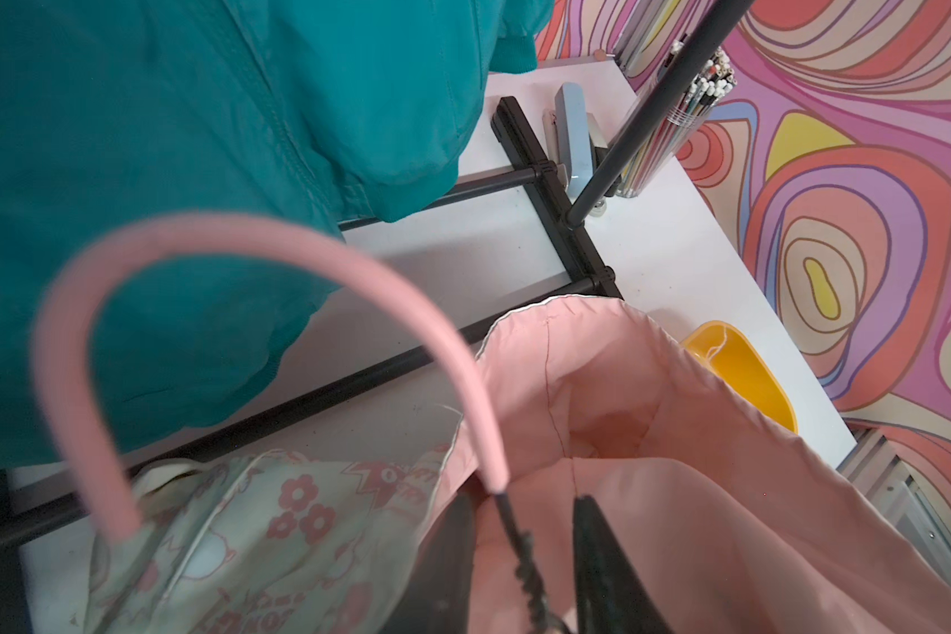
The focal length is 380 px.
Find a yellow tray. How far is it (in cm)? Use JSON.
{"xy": [723, 348], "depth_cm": 47.3}
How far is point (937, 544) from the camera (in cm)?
52.7
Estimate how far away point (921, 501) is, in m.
0.543
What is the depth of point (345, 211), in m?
0.279
